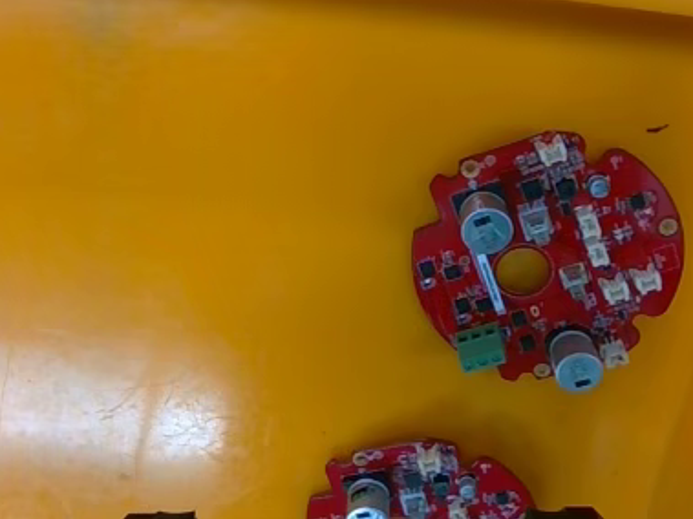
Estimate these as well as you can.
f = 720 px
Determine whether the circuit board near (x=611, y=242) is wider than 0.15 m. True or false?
false

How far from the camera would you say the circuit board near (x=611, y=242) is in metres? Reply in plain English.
The distance from the camera to the circuit board near (x=611, y=242) is 0.240 m.

